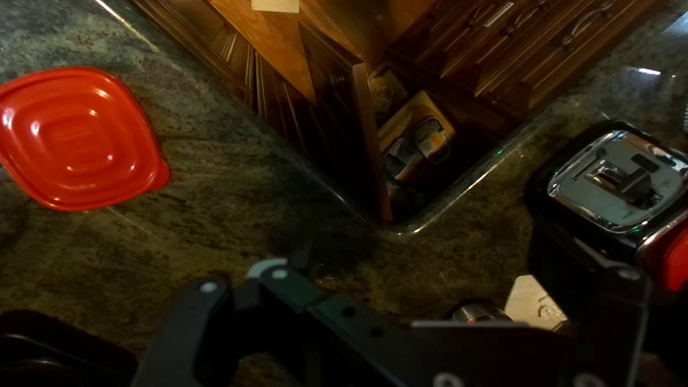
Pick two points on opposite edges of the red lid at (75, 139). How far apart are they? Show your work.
True size ≈ 16.0 cm
Opposite edges: (50, 69), (100, 208)
Apparent size = √((100 − 50)² + (208 − 69)²) = 148 px
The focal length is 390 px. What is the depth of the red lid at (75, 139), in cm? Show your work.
Distance from the camera = focal length × true size / apparent size = 390 × 16.0 / 148 = 42.2 cm
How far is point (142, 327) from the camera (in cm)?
58.5
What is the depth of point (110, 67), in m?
0.421
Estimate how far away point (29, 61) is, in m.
0.405
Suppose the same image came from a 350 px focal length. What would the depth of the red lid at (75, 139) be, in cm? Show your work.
Distance from the camera = focal length × true size / apparent size = 350 × 16.0 / 148 = 37.8 cm
